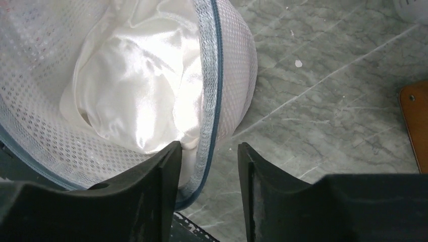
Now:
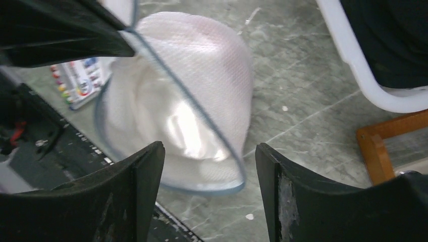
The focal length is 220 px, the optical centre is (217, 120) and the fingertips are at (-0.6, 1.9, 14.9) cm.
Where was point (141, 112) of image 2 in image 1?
[86, 85]
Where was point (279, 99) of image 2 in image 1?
[290, 51]
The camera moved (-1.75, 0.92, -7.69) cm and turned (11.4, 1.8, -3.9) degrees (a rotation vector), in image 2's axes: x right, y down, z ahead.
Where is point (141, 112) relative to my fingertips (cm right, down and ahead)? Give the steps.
In image 1: (86, 85)
Lens distortion: small
With the camera's turn undone = (86, 85) rotated by (-11.4, -1.8, 3.9) degrees = (80, 120)
Shift in x = 80 − 141 = -61 px
Pixels from centre = 80 − 217 = -137 px
Depth = (focal length × move right − pixels from centre × move ahead) / shift = (220 × (-1.75) − (-137) × (-7.69)) / (-61) = (-385 − 1053.53) / (-61) = -1438.53 / (-61) = 23.6 cm
Right of the camera ≈ -8.3 cm
Down from the camera ≈ -0.8 cm
Offset = (right, down, depth) − fingertips = (-8.3, -0.8, 23.6) − (-0.6, 1.9, 14.9) = (-7.7, -2.7, 8.7) cm
Would the fingertips close on that exact spot? no
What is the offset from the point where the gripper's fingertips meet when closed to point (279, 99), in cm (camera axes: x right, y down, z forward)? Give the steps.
In image 1: (290, 51)
Lens distortion: small
With the camera's turn undone = (290, 51) rotated by (-11.4, -1.8, 3.9) degrees = (283, 102)
Shift in x = 283 − 279 = 4 px, too small to triangulate
Depth ≈ 30.5 cm
Right of the camera = (x − centre x) × depth / focal length = (279 − 217) × 30.5 / 220 = 8.6 cm
Down from the camera = (y − centre y) × depth / focal length = (99 − 120) × 30.5 / 220 = -2.9 cm
Offset = (right, down, depth) − fingertips = (8.6, -2.9, 30.5) − (-0.6, 1.9, 14.9) = (9.2, -4.8, 15.6) cm
Would the fingertips close on that exact spot? no
